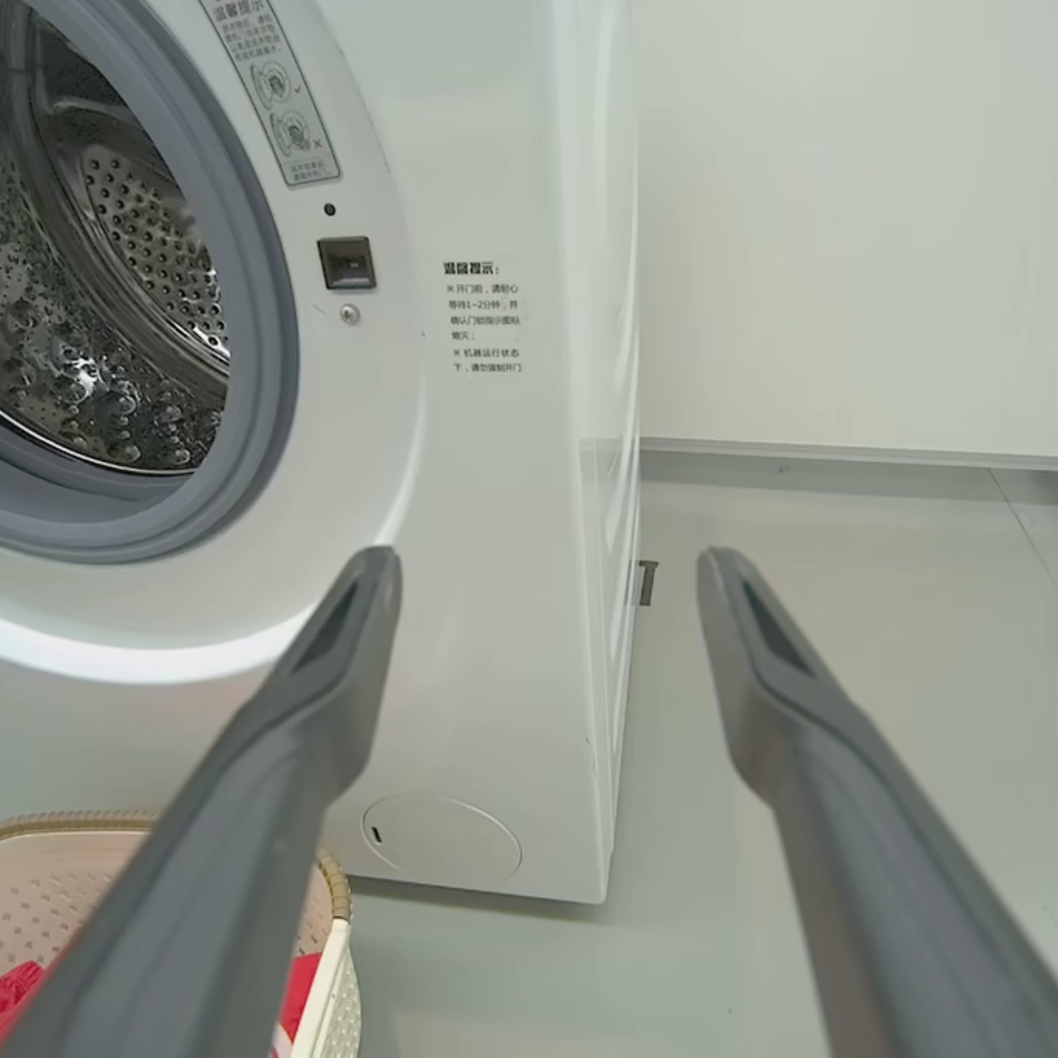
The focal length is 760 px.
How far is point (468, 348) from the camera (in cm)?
30.7
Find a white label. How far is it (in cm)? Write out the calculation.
Pixel: (481, 295)
Edges: (482, 259), (487, 377)
Span in pixels = √((487 − 482)² + (377 − 259)²) = 118 px
Physical span ≈ 4.5 cm
Distance from the camera = focal length × physical span / span in pixels = 760 × 4.5 / 118 = 29.0 cm
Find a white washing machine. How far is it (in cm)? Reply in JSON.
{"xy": [130, 257], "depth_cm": 75.2}
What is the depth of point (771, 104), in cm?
71.9
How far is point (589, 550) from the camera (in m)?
0.371
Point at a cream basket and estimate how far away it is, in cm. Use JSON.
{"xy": [0, 898], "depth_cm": 48.2}
